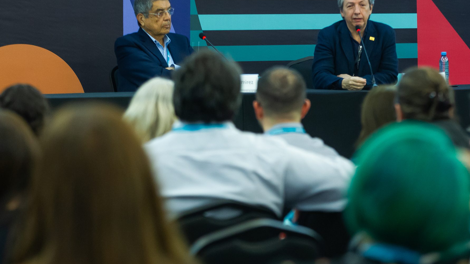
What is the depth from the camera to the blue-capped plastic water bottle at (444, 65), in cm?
1052.3
